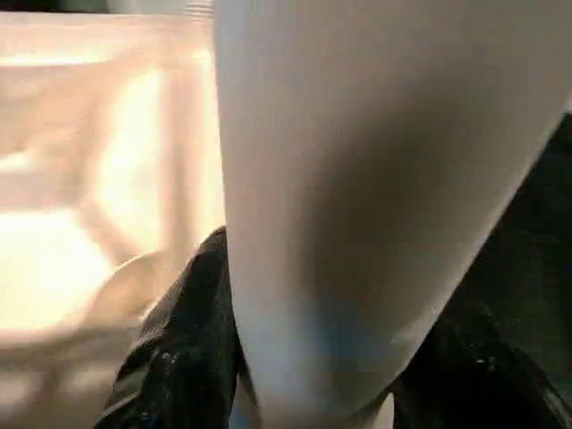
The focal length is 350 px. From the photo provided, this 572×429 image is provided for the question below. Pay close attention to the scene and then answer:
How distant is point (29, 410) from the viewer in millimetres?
146

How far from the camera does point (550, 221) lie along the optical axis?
24.2 cm

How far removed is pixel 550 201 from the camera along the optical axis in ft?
0.843
